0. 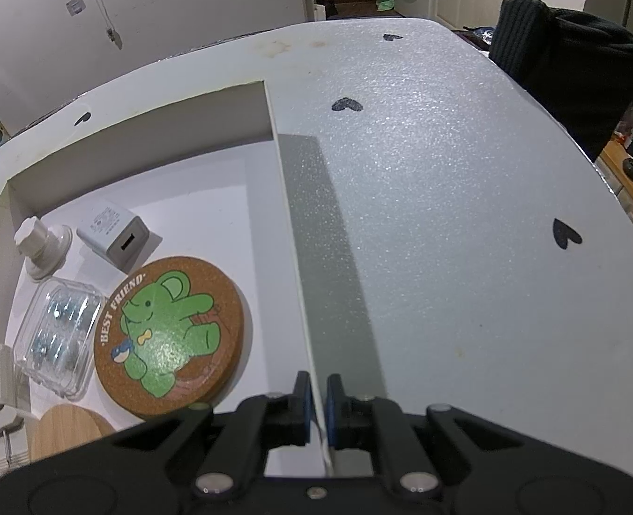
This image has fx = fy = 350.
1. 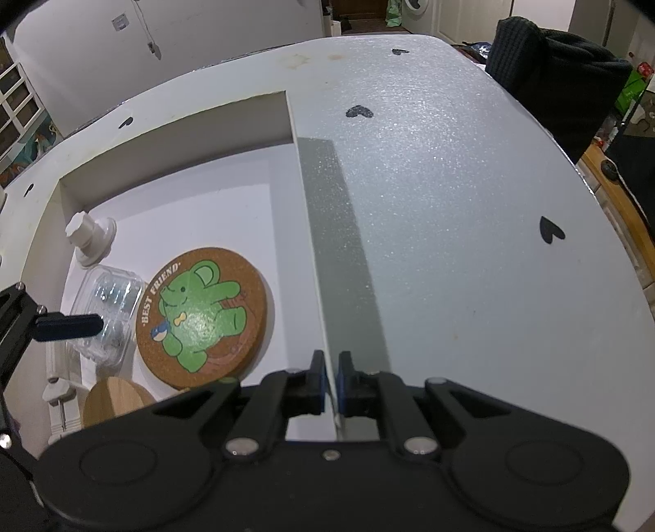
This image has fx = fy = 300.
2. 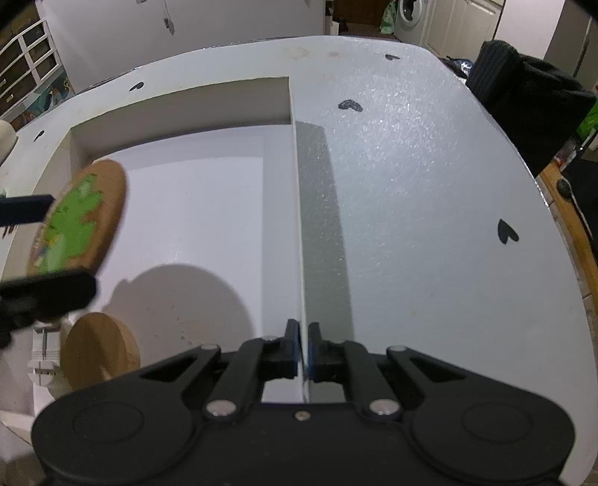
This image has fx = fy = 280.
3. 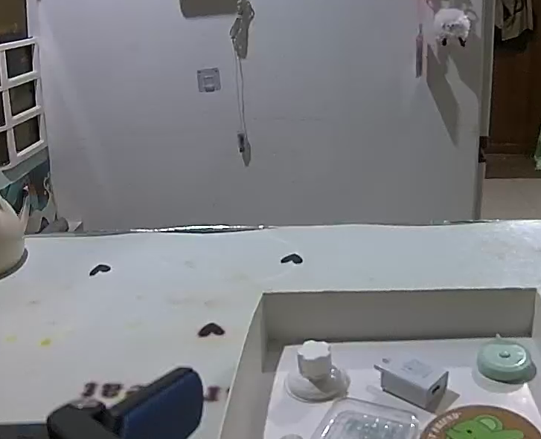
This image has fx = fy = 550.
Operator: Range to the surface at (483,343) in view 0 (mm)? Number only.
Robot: 169
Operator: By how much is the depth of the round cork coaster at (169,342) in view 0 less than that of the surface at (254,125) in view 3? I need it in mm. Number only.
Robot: 1185
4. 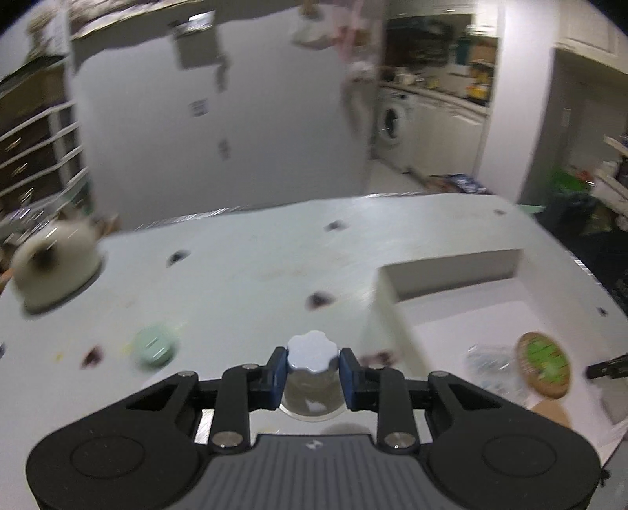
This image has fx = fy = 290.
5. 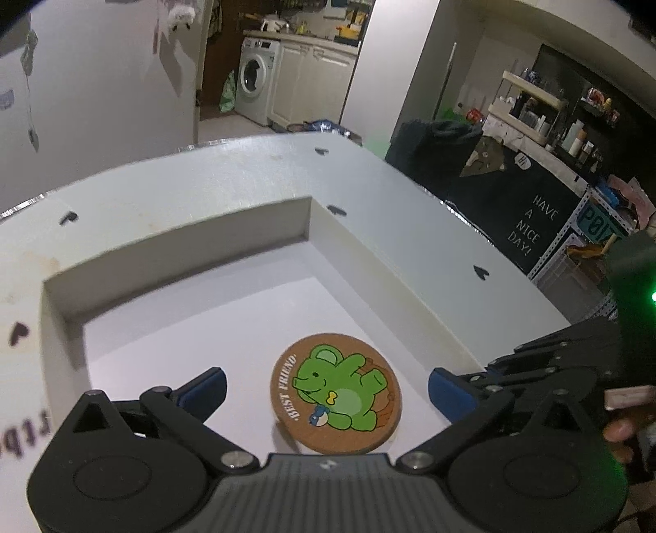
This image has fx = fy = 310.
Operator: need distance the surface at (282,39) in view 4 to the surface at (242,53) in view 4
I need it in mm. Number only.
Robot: 145
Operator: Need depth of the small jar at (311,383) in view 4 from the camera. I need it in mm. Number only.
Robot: 136
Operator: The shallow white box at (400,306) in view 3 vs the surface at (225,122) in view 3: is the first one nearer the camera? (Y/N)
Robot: Y
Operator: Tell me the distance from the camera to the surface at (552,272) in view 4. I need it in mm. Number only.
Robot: 426
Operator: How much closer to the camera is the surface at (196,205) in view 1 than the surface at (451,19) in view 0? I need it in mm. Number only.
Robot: 1562
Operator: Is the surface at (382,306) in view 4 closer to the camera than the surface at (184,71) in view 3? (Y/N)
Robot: Y
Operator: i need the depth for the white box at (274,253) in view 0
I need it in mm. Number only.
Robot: 211
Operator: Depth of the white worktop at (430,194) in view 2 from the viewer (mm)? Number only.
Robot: 221
